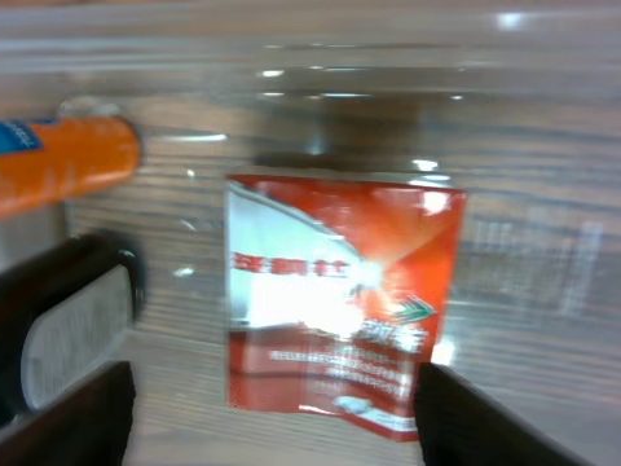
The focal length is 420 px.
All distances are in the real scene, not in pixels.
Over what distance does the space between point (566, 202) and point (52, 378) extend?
18.2 centimetres

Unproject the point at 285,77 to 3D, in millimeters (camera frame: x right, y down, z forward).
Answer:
(-9, -57, 152)

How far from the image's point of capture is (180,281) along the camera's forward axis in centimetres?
18.2

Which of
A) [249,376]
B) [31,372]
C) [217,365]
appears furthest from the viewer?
[217,365]

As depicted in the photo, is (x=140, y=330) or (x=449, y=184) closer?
(x=449, y=184)

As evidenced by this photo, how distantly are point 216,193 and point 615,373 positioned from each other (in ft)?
0.546

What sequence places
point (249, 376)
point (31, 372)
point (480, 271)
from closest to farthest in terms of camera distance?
point (31, 372) → point (249, 376) → point (480, 271)

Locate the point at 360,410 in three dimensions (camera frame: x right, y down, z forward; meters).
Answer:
(0.016, 0.058, 0.140)

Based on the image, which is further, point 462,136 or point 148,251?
point 148,251

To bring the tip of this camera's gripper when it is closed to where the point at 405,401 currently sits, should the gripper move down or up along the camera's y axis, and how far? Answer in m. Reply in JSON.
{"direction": "down", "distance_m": 0.019}

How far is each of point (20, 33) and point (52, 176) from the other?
0.089 meters

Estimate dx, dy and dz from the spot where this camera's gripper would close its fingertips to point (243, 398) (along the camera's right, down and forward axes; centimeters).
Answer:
(-1.4, 2.4, 5.2)

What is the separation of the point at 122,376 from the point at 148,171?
10.7 cm

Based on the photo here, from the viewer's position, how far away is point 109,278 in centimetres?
15.3

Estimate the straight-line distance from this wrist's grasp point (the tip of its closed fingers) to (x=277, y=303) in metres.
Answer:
0.041

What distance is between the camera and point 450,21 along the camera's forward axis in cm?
14.1

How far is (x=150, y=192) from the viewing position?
0.564ft

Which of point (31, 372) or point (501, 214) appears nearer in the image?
point (31, 372)

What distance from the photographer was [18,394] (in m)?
0.115

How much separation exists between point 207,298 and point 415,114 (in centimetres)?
11.3

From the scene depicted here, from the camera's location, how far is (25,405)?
11.8cm

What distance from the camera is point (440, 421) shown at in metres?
0.081

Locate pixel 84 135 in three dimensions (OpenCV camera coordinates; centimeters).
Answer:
(-7.5, -3.3, 13.3)

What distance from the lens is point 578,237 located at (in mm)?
155

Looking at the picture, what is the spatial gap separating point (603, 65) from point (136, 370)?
223 mm

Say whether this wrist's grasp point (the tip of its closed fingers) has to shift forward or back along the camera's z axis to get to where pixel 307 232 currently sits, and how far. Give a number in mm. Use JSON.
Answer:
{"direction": "forward", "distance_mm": 31}

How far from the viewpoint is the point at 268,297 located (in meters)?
0.133
